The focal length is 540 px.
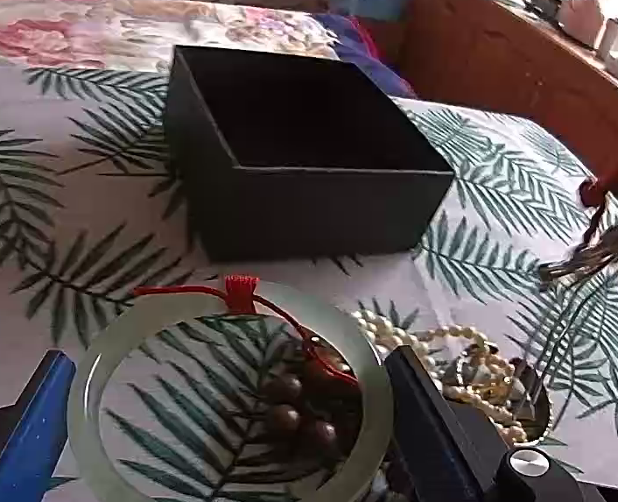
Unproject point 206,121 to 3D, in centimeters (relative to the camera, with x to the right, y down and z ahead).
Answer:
(-4.8, -6.1, 24.6)

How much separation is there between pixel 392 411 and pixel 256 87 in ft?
0.87

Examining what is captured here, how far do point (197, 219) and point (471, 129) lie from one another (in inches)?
12.63

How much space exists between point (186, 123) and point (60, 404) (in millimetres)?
204

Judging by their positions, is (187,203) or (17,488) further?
(187,203)

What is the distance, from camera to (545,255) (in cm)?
36.4

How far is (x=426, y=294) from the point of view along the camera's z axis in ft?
0.95

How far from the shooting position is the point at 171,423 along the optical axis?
19.0 cm

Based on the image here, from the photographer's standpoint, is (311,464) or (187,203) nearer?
(311,464)

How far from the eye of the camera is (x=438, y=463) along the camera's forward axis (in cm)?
8.7

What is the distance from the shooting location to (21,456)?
0.08 meters

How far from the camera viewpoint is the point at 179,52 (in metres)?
0.29

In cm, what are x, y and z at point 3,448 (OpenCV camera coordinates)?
(-4.9, 3.3, 7.4)

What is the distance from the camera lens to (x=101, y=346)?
0.12 meters

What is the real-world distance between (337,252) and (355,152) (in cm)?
9.2

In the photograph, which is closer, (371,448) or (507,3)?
(371,448)

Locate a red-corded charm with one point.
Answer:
[601,252]

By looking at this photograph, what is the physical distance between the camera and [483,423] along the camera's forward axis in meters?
0.09
